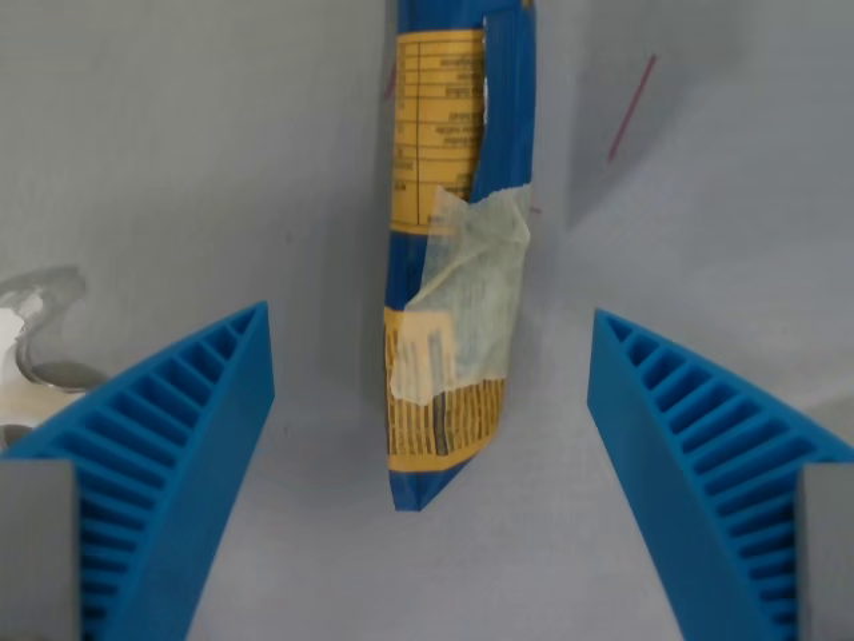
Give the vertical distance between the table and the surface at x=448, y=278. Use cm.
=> 3.0 cm
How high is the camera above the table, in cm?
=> 23.0 cm
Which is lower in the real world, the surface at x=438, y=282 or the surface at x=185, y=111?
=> The surface at x=185, y=111
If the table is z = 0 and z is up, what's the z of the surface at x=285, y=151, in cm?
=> 0.0 cm
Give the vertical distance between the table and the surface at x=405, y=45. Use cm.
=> 2.1 cm
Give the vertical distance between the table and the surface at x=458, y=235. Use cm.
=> 3.2 cm
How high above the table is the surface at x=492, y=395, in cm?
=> 2.2 cm
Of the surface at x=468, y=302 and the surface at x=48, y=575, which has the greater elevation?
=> The surface at x=48, y=575
